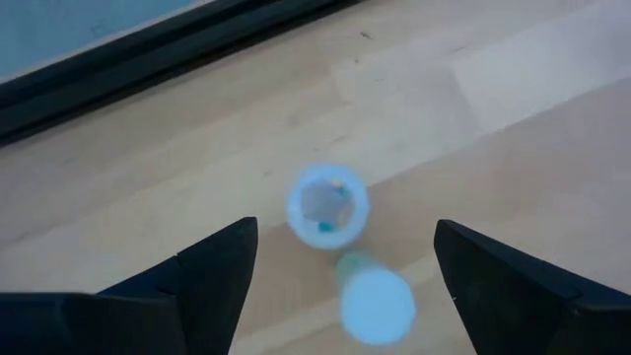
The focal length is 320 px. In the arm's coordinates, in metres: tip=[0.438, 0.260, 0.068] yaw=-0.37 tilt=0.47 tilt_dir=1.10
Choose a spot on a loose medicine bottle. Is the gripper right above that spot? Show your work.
Loose medicine bottle: at (327, 203)
Going straight down, the gripper lands at: (345, 234)
Offset right in the image: about -0.007 m
Offset up in the image: about 0.011 m
Image right, in the arm's axes = (cos(yaw), sin(yaw)) = (cos(-0.37), sin(-0.37)) = (0.932, -0.362)
Image up, in the arm's axes = (-sin(yaw), cos(yaw)) = (0.362, 0.932)
Move = offset right * image right + offset up * image up = -0.007 * (0.932, -0.362) + 0.011 * (0.362, 0.932) = (-0.003, 0.013) m
Goal = tip + move = (0.438, 0.260) + (-0.003, 0.013) = (0.435, 0.273) m
Length of the move = sqrt((-0.003)^2 + 0.013^2) = 0.013 m
Lined up (within 0.02 m)? 0.013 < 0.02, so yes
